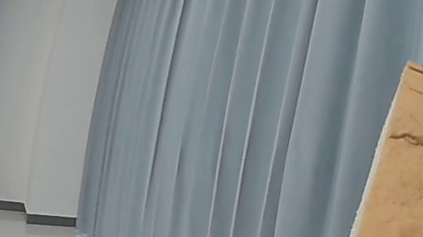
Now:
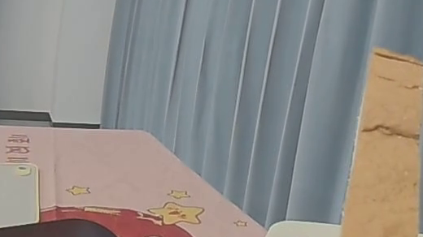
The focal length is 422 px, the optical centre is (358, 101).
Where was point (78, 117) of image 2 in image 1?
[54, 209]
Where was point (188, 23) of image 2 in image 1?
[164, 124]
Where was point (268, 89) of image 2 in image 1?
[241, 201]
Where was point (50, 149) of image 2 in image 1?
out of view
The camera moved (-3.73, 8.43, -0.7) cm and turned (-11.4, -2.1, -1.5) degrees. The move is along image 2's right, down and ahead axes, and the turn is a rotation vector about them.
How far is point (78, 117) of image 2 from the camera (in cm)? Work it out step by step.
Match in image 1: (54, 209)
Lens distortion: too large to triangulate
Estimated depth ≈ 332.9 cm
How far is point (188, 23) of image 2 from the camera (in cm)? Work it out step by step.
Match in image 1: (164, 124)
Lens distortion: too large to triangulate
Estimated depth ≈ 202.6 cm
